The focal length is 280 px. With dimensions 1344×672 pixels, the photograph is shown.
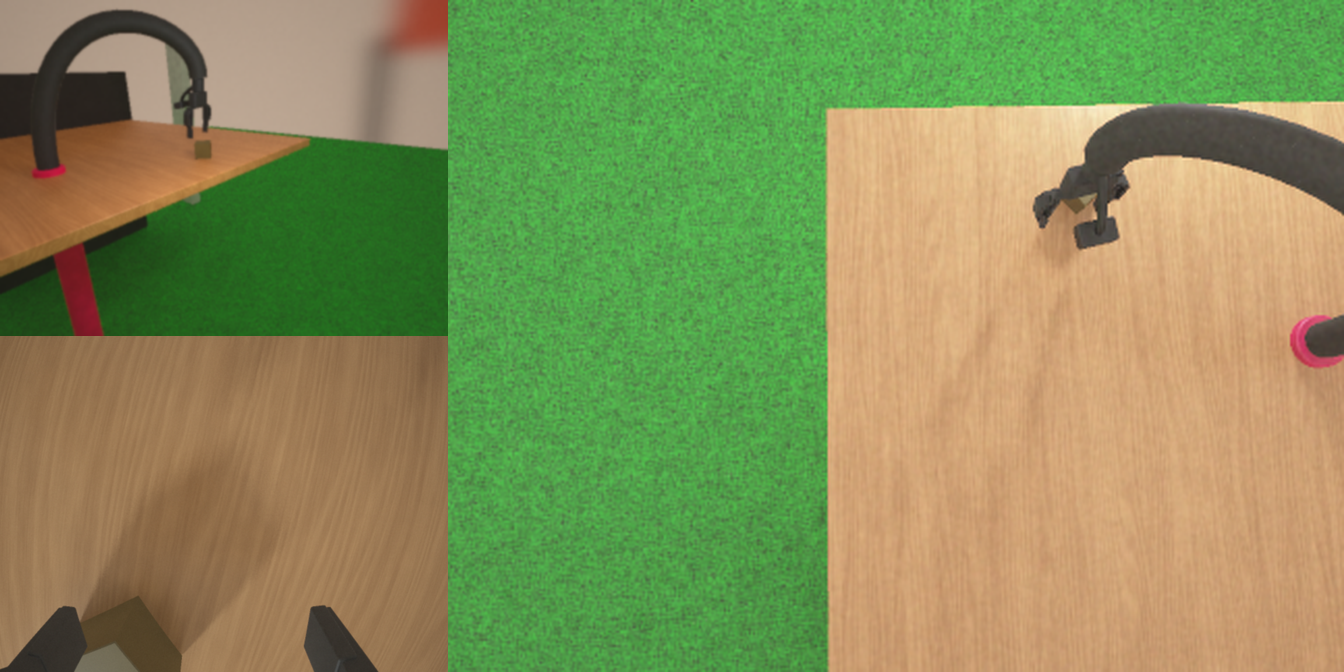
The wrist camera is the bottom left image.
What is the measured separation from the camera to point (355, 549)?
169mm

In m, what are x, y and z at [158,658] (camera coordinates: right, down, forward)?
(-0.037, 0.087, 0.138)

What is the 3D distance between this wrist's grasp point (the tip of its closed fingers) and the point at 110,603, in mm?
89

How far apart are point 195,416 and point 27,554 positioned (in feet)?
0.47

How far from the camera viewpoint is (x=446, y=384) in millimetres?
160

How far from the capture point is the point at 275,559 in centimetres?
16.6

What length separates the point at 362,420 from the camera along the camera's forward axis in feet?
0.52

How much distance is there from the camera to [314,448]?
159 millimetres

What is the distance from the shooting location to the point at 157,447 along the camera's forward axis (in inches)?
6.04

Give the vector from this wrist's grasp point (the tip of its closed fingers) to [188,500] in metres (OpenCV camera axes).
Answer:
(-0.007, -0.052, 0.059)

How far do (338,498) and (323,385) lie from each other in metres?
0.07

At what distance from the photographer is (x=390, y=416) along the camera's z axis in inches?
6.30

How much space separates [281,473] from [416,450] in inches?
4.14

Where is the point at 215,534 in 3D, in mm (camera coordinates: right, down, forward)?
(-5, 18, 161)

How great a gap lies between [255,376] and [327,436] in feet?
0.18

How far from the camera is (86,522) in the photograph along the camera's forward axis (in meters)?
0.15

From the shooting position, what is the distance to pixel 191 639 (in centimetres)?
16.9

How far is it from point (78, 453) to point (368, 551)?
19.6 cm

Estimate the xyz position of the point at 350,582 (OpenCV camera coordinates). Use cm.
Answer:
(8.6, 5.3, 17.1)

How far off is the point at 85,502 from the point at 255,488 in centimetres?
10.1
